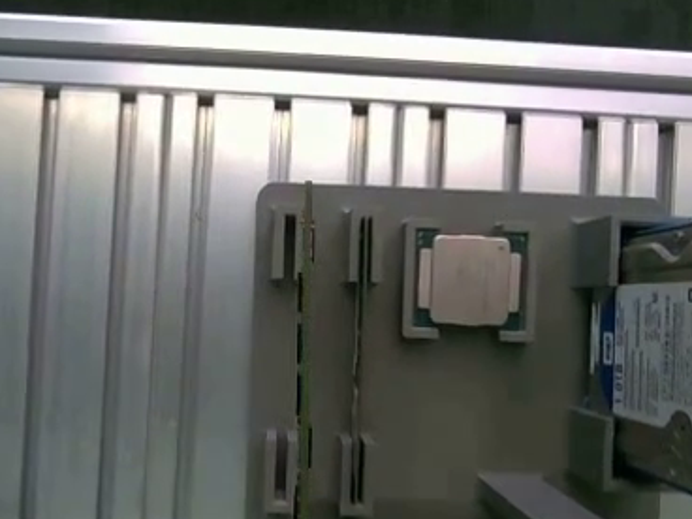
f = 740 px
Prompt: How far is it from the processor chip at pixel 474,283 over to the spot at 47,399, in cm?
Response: 22.1 centimeters

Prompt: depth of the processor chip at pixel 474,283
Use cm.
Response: 36.8 centimeters

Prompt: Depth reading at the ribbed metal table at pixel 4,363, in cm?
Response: 35.7 centimeters

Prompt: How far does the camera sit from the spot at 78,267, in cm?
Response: 36.5 centimeters

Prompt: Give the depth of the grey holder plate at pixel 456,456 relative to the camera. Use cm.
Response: 37.4 centimeters

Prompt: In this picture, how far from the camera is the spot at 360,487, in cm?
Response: 34.9 centimeters

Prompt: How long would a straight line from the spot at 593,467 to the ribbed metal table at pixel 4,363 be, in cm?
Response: 29.2 centimeters

